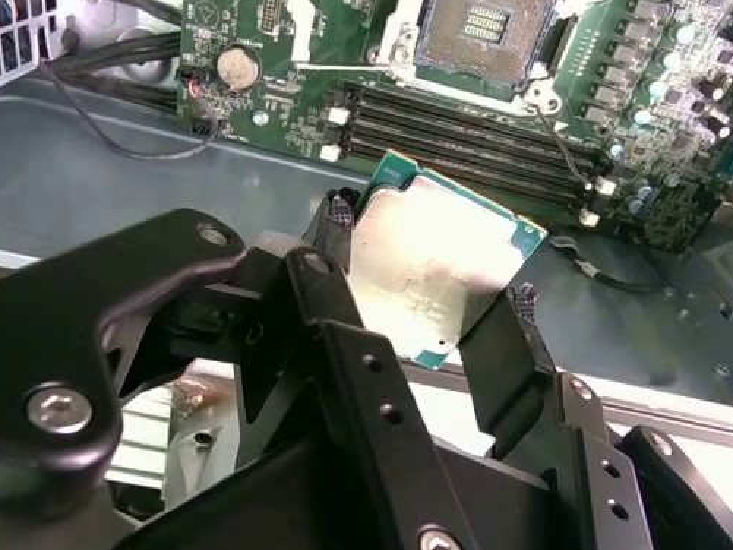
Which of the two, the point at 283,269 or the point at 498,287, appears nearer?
the point at 283,269

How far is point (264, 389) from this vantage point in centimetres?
10.7

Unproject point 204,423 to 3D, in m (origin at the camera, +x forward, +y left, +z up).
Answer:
(0.439, 0.124, -0.113)

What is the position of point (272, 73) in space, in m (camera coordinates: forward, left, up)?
(0.300, 0.048, 0.102)

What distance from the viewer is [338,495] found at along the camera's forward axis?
0.073 m

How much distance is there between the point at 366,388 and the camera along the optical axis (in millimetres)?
83

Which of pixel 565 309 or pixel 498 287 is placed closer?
pixel 498 287

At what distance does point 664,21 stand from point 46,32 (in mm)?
300

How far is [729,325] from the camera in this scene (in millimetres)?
259

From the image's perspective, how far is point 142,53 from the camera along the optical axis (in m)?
0.307

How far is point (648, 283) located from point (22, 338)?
30.7 centimetres

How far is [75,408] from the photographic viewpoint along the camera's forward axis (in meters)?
0.064

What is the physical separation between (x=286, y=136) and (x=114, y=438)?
0.271 meters

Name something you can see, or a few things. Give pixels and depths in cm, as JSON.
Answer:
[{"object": "round coin battery", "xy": [236, 68], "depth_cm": 29.3}, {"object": "cpu", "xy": [425, 281], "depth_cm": 15.3}]

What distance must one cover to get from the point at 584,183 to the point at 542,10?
9.4cm

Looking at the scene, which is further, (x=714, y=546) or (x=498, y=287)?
(x=498, y=287)

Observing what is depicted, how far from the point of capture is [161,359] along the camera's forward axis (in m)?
0.104

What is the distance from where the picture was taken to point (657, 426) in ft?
0.707
